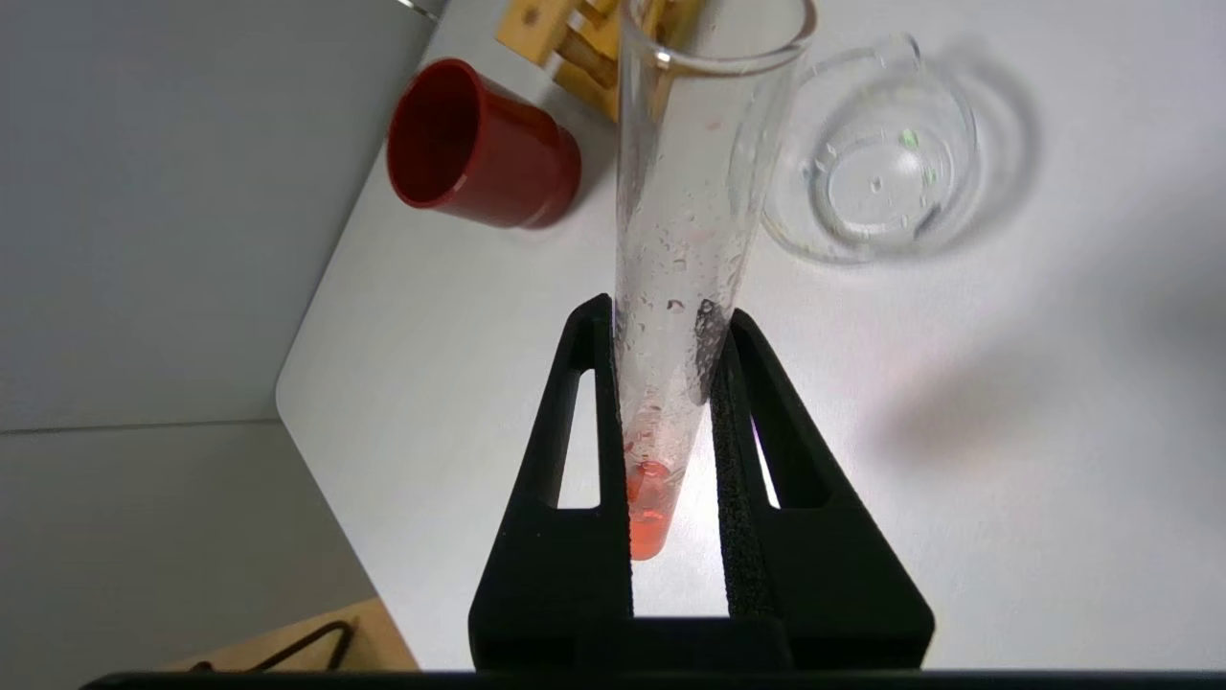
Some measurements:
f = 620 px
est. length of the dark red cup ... 11 centimetres
